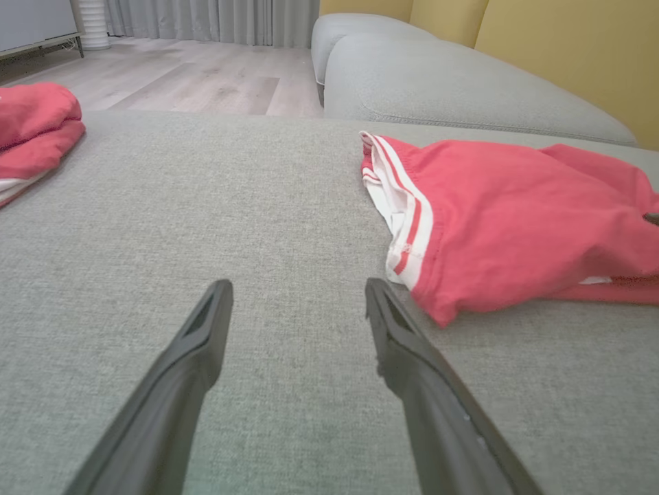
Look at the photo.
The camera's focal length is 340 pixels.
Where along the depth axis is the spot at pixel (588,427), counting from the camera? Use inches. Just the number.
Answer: 5.6
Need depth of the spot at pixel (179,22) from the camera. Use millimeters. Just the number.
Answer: 3094
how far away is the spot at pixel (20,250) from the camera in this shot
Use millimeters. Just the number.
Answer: 175
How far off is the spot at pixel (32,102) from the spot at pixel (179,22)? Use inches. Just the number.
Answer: 144.7
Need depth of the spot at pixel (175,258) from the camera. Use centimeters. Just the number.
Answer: 18.1
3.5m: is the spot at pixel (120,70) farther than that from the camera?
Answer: No
